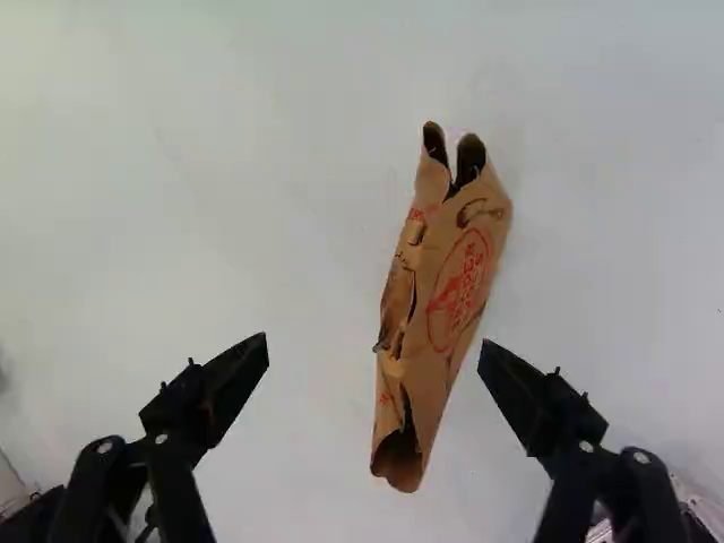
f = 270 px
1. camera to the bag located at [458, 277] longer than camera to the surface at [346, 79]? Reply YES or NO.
NO
